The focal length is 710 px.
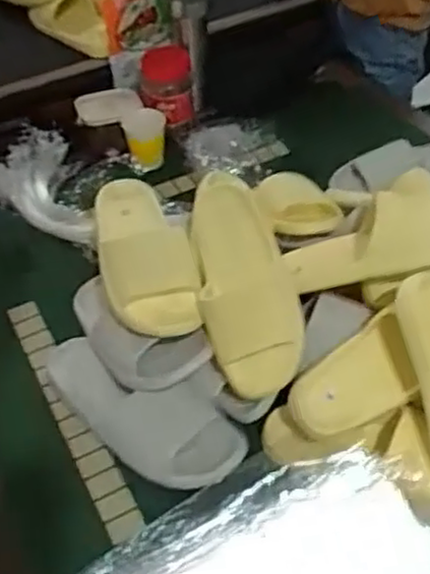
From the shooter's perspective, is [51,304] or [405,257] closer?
[405,257]

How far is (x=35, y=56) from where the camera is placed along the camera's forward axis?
3.973ft

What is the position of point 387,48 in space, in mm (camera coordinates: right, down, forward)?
(315, -434, 1312)

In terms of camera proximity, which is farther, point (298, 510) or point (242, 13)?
point (242, 13)

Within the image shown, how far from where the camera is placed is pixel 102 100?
1.158 m

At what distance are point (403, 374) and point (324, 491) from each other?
0.510ft

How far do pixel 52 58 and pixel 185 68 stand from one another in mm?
232

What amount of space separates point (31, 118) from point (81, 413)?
22.35 inches

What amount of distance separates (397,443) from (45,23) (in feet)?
2.999

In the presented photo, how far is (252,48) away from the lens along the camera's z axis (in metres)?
1.379

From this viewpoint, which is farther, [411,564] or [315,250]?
[315,250]

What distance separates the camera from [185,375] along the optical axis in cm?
77.7

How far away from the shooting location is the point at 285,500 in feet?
2.336

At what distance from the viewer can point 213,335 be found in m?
0.784

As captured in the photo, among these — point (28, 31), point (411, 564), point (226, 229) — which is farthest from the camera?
point (28, 31)

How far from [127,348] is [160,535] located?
20.6 centimetres

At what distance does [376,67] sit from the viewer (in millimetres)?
1347

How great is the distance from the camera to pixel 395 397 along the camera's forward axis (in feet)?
2.498

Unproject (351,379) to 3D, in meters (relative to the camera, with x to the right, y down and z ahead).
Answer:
(0.146, 0.099, 0.761)

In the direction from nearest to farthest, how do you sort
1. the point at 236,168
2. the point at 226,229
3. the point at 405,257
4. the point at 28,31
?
the point at 405,257 < the point at 226,229 < the point at 236,168 < the point at 28,31

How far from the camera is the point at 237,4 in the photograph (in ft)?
4.479

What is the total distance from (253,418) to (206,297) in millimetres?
158

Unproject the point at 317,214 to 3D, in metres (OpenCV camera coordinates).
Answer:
(0.132, -0.093, 0.919)
